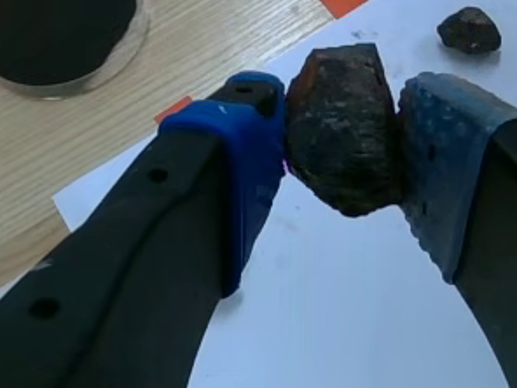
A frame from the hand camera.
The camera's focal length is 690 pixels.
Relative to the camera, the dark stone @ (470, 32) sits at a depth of 31.7 centimetres.
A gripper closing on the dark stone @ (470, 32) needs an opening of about 2.8 centimetres.
